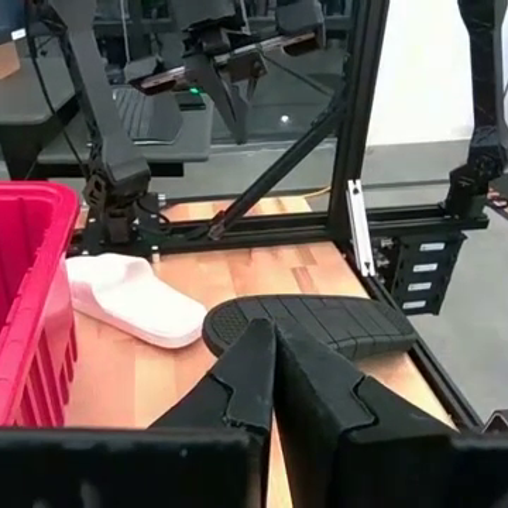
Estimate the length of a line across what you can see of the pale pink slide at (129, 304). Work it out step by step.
Actual size ≈ 10.1 cm
Opposite edges: (119, 328), (149, 262)
Size in pixels = √((149 − 119)² + (328 − 262)²) = 72 px
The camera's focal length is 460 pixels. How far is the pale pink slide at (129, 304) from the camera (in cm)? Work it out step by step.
Distance = focal length × actual size / size in pixels = 460 × 10.1 / 72 = 64.5 cm
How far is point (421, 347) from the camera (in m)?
0.571
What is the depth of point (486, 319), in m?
1.895
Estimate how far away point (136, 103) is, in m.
1.159
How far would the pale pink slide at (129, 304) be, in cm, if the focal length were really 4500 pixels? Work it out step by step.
Distance = focal length × actual size / size in pixels = 4500 × 10.1 / 72 = 631.2 cm
